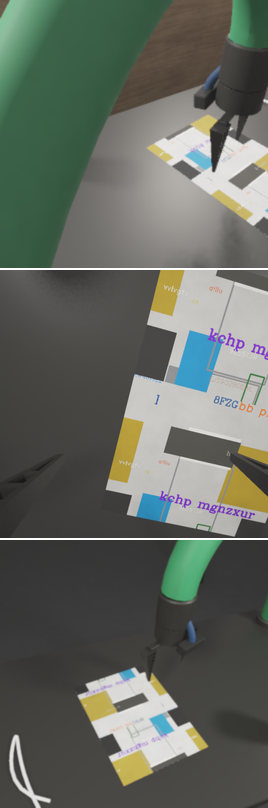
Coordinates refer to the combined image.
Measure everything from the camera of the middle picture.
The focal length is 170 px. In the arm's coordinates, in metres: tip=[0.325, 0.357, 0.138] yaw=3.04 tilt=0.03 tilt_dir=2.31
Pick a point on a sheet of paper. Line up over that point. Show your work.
Sheet of paper: pixel (197, 406)
Where the gripper would land: (139, 420)
Offset right in the image ~ 0.067 m
Offset up in the image ~ 0.016 m
Image right, in the arm's axes = (cos(yaw), sin(yaw)) = (cos(3.04), sin(3.04)) = (-0.995, 0.101)
Image up, in the arm's axes = (-sin(yaw), cos(yaw)) = (-0.101, -0.995)
Move = offset right * image right + offset up * image up = 0.067 * (-0.995, 0.101) + 0.016 * (-0.101, -0.995) = (-0.068, -0.009) m
New position = tip + move = (0.325, 0.357) + (-0.068, -0.009) = (0.257, 0.348) m
Distance to move = sqrt((-0.068)**2 + (-0.009)**2) = 0.069 m
Lined up to begin with (within 0.02 m)? 0.069 >= 0.02, so no
